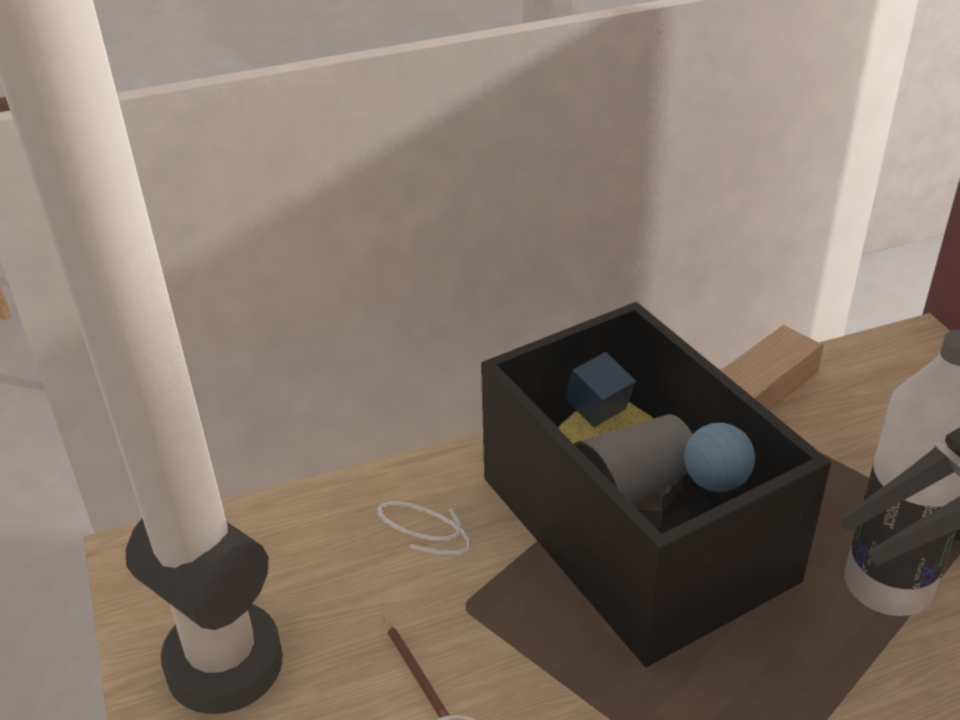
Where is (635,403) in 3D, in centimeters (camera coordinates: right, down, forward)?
(17.9, 5.0, 132.2)

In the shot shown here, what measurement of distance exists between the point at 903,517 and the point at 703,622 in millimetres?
211

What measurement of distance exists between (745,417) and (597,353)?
19.3cm

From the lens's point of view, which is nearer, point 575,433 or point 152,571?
point 152,571

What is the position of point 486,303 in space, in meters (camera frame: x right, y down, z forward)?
(0.008, -0.073, 1.473)

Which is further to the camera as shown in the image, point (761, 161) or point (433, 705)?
point (761, 161)

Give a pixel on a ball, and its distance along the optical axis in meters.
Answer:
(719, 457), 1.079 meters

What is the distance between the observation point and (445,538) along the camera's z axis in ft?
4.015

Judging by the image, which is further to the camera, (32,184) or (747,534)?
(32,184)

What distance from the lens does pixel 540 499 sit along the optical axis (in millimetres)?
1175

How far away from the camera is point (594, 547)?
110.0cm

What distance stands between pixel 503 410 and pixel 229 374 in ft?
1.302

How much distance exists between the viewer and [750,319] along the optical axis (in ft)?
5.456

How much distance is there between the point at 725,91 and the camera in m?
1.406

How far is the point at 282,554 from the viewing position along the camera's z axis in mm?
1217

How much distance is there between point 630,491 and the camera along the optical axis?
1098 mm

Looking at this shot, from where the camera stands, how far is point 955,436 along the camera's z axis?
849mm

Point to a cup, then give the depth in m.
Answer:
(641, 456), 1.108 m

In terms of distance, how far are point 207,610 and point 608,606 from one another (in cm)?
38.6
